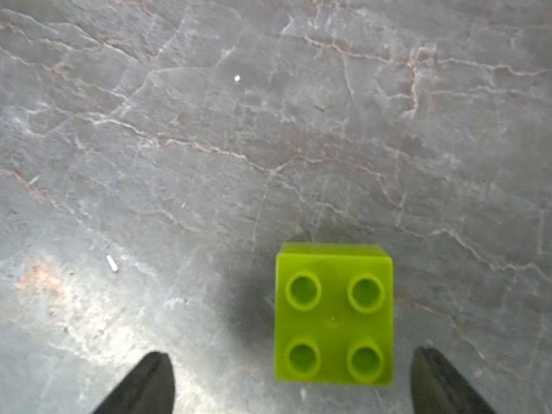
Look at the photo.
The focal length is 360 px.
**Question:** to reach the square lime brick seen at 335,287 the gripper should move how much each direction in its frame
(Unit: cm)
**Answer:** 1.1 centimeters right; 1.5 centimeters up; 1.1 centimeters forward

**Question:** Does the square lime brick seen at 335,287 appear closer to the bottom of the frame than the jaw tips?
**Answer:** no

